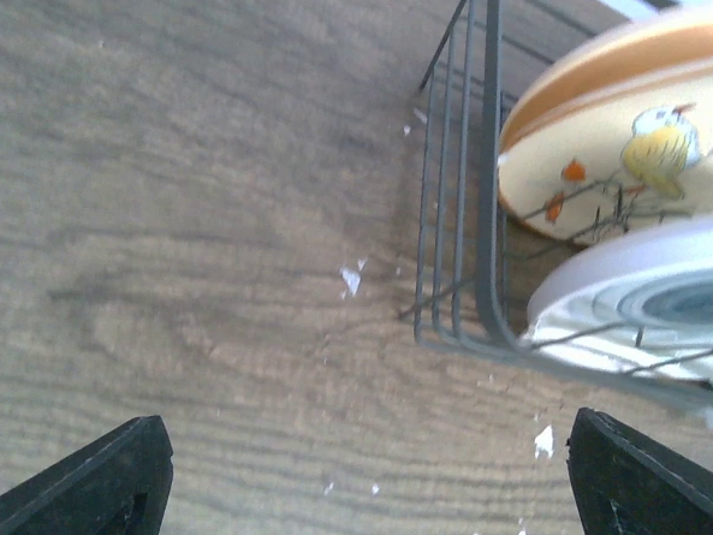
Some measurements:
How far apart, point to point, are the cream plate near (651,303) and the orange plate near (615,147)?
8.3 centimeters.

Which object has the greater depth, the cream plate near (651,303) or the point at (695,474)?
The cream plate near (651,303).

Out of the point at (71,409) and the orange plate near (615,147), which is closer in?
The point at (71,409).

How far is the point at (666,67) away from the point at (560,513)?
25.5 centimeters.

Kindly provide the distance between the point at (71,409) and the point at (308,251).
13.9 centimeters.

From where this photo was taken, how far away is the point at (499,494)?
27.5 centimeters.

